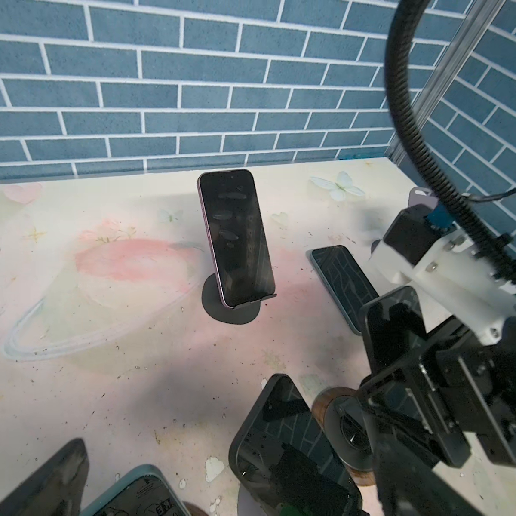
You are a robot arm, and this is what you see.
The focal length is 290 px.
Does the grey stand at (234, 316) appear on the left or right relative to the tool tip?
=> right
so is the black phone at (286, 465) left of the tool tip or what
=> no
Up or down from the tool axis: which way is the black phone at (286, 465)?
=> down
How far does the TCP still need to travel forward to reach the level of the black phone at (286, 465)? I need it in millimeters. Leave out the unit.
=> 64
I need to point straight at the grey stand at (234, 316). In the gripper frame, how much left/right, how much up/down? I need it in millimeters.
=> 13 right, 126 down
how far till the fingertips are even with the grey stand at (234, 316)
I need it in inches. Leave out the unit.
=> 10.5
